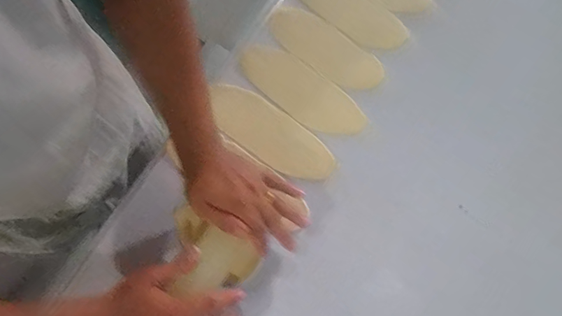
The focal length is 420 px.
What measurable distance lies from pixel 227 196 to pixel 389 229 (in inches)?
9.11

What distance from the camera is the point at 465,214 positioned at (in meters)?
0.580

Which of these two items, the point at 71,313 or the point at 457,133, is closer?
the point at 71,313

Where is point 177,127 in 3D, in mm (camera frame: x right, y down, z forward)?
(-119, -35, 478)

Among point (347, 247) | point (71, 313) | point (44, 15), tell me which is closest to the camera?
point (44, 15)

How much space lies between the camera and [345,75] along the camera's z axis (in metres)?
0.619

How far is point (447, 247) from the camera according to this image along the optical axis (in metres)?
0.580

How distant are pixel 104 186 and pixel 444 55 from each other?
55.3 centimetres

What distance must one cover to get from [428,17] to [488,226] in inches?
13.01

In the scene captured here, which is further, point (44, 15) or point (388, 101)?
point (388, 101)

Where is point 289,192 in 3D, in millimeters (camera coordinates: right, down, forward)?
(11, 45, 536)

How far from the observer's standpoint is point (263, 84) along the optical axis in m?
0.604

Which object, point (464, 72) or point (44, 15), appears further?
point (464, 72)

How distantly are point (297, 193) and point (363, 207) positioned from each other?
0.100 meters

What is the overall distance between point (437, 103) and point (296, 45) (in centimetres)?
22.5

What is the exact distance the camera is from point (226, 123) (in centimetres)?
57.8

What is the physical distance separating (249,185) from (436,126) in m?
0.290

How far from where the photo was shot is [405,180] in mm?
579

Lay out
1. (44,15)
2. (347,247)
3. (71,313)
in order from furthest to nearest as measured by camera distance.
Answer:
(347,247), (71,313), (44,15)

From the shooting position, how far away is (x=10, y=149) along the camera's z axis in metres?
0.339

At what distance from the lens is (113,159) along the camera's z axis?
62.9cm

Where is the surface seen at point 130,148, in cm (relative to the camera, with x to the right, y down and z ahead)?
(-23.8, -1.5, 65.7)

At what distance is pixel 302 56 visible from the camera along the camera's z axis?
2.037 feet
